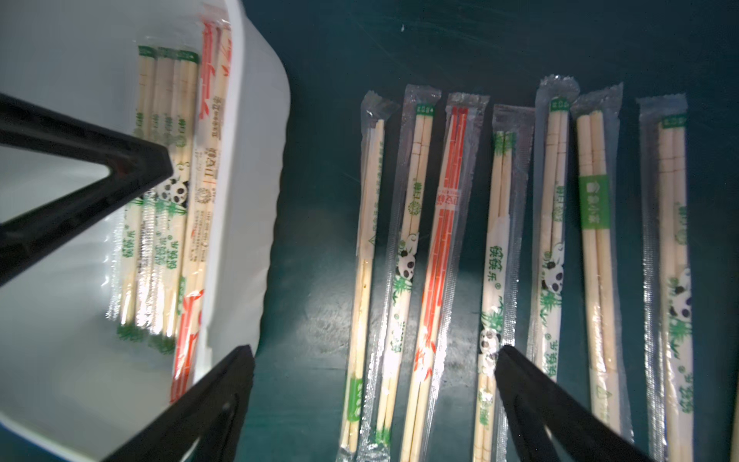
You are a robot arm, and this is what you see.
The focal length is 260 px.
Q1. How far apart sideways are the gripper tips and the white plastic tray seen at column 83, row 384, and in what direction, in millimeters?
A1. 186 mm left

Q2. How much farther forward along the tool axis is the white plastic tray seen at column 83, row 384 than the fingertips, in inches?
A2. ~1.6 in

